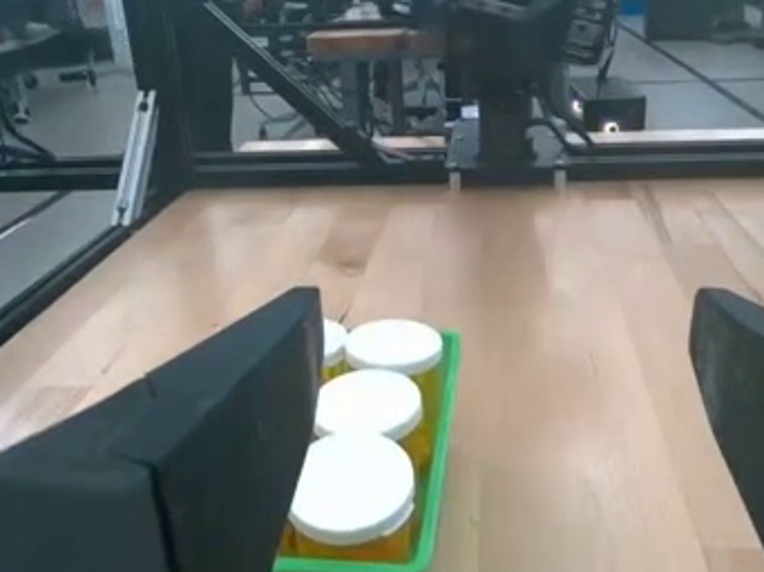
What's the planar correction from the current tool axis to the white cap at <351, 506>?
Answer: Left by 4.1 cm, down by 11.6 cm.
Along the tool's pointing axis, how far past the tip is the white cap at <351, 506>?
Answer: 9.3 cm.
